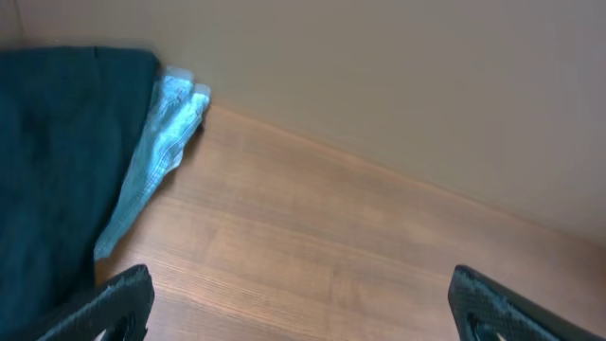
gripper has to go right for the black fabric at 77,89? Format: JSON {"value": false}
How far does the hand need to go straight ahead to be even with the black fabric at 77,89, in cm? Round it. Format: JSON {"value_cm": 32}
